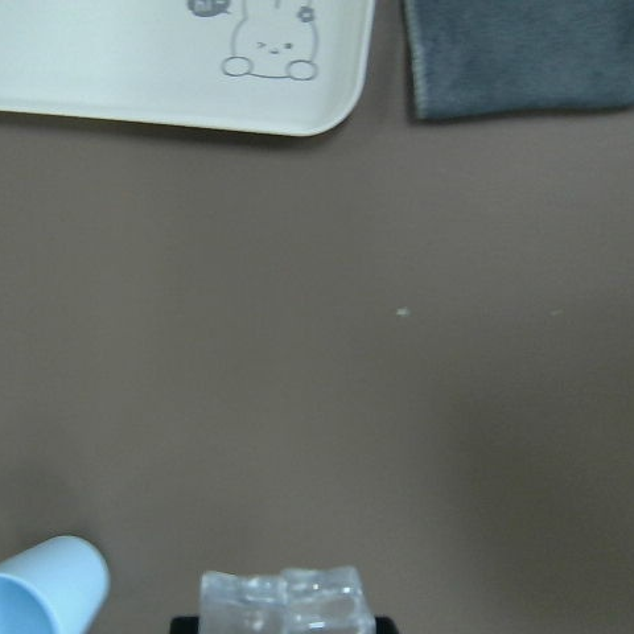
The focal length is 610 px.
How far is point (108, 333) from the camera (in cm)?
41.6
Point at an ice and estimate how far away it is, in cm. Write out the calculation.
Position in the image: (293, 601)
Opposite edges: (201, 600), (365, 600)
Size in the image = 365 - 201 = 164 px
Actual size ≈ 3.9 cm
Depth = focal length × actual size / size in the image = 610 × 3.9 / 164 = 14.5 cm
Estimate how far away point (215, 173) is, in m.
0.391
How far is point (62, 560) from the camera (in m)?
0.393
